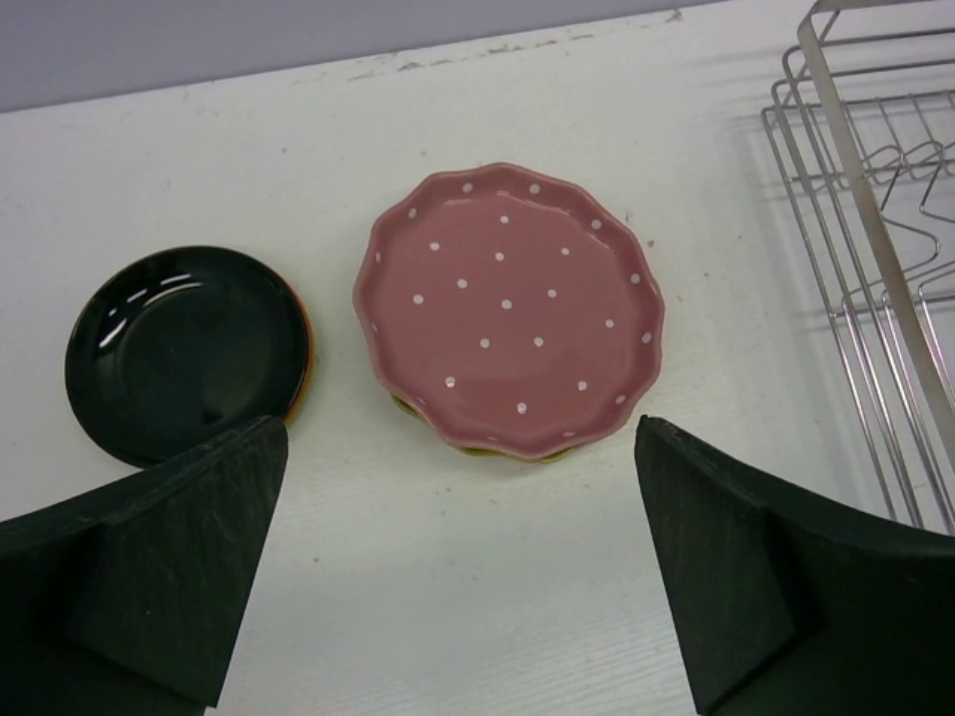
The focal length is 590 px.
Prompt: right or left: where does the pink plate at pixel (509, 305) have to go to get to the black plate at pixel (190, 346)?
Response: Left.

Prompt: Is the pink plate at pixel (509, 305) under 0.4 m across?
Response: Yes.

